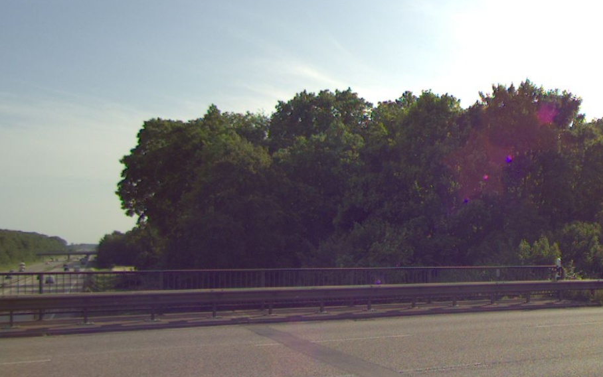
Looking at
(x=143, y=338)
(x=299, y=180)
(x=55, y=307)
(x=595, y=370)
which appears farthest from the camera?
(x=299, y=180)

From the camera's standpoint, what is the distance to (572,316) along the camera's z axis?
13630 mm

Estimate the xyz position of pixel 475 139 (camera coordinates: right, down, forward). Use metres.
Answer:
(8.24, -2.28, 30.31)

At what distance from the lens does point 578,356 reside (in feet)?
26.3

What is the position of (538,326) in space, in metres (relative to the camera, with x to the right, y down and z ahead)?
(4.52, 2.52, 11.84)

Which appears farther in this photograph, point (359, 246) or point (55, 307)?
point (359, 246)

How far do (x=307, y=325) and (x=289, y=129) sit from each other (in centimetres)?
6414

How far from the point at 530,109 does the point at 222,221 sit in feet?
97.3

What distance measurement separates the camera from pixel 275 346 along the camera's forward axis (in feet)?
32.5

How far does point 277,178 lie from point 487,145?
29126mm

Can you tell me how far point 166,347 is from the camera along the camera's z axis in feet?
33.8

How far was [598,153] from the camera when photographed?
2966cm

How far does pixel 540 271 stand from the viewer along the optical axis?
73.5 ft

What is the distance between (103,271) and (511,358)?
10.3 meters

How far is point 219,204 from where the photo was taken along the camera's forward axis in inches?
2186

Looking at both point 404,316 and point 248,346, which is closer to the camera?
point 248,346

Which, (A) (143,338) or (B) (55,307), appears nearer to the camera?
(A) (143,338)

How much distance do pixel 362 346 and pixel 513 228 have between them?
18.2 metres

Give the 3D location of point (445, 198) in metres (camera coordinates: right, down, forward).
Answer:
(7.02, 0.40, 31.37)

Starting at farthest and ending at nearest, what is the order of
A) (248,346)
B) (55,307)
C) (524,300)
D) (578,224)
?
(578,224)
(524,300)
(55,307)
(248,346)

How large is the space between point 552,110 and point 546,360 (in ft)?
83.1

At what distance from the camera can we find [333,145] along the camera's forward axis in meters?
61.0

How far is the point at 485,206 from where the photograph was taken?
28.4 meters
